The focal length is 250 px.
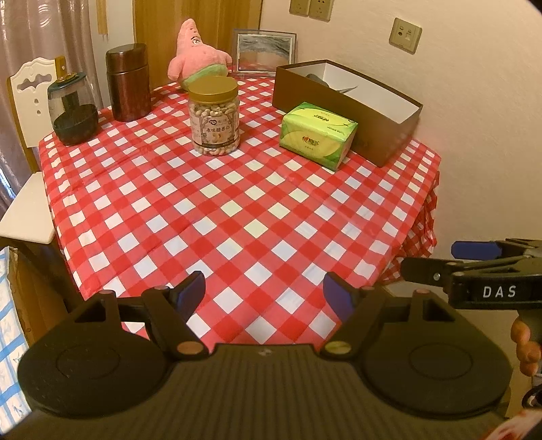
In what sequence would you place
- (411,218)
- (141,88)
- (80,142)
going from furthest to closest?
(141,88) > (80,142) > (411,218)

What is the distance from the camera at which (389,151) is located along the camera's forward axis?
487 millimetres

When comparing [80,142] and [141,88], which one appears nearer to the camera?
[80,142]

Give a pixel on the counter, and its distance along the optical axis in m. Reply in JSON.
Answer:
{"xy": [236, 210], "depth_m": 0.401}

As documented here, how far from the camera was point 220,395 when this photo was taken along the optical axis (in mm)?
44

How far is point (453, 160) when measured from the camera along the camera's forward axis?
22.98 inches

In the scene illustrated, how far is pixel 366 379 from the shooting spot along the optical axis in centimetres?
4.7

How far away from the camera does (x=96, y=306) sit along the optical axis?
0.251 ft

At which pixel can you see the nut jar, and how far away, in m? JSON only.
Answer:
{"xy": [213, 114], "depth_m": 0.418}

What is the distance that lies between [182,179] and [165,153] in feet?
0.305

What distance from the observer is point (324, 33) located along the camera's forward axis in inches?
26.17

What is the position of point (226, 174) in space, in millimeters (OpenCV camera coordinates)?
(-70, -72, 458)

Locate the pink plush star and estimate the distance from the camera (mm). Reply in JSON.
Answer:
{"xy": [196, 54], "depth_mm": 593}

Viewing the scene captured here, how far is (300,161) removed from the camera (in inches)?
19.61

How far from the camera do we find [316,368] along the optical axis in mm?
52

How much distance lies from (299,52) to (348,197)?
642 mm

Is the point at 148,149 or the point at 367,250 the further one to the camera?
the point at 148,149

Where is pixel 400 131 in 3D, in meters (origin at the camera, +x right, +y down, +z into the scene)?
(0.290, -0.177, 0.461)

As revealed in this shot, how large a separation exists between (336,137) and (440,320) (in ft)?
1.344

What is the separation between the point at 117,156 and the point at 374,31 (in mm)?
766
